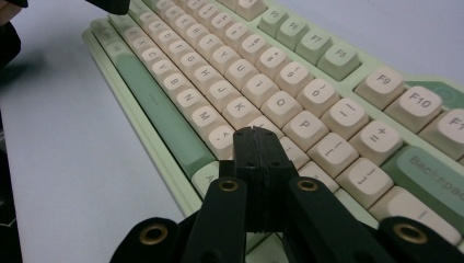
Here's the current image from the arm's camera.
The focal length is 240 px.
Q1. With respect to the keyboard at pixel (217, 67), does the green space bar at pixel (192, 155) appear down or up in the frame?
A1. down

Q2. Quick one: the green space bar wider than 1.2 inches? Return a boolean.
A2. false

